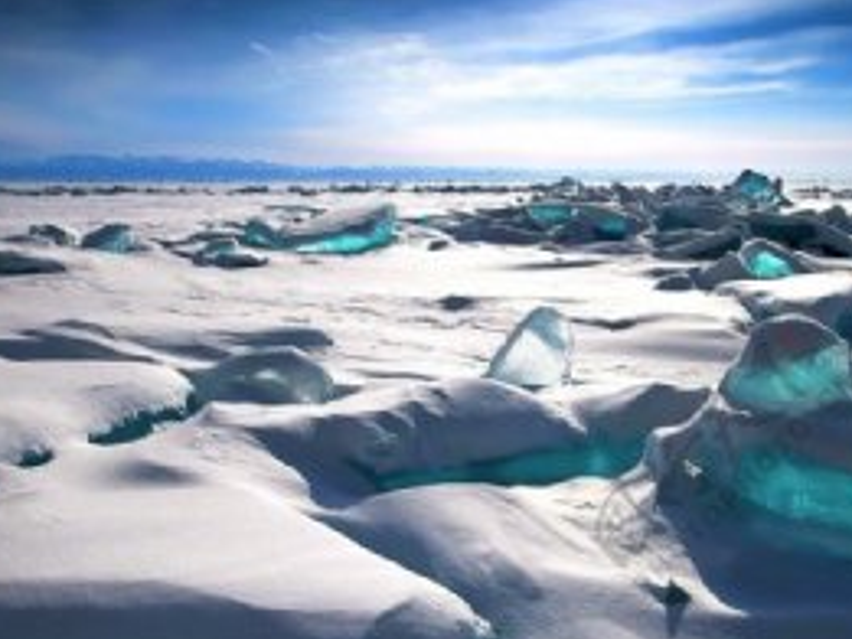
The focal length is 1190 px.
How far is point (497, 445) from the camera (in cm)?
389.9
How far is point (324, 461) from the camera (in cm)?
371.0
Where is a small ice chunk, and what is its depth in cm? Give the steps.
Position in the image: (791, 370)
Endpoints: (723, 379), (850, 363)
Span in pixels = √((850 - 723)² + (379 - 363)²) = 128 px
Physical span ≈ 41.5 cm
Distance = focal length × physical span / span in pixels = 1190 × 41.5 / 128 = 385.8 cm
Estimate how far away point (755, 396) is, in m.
3.821
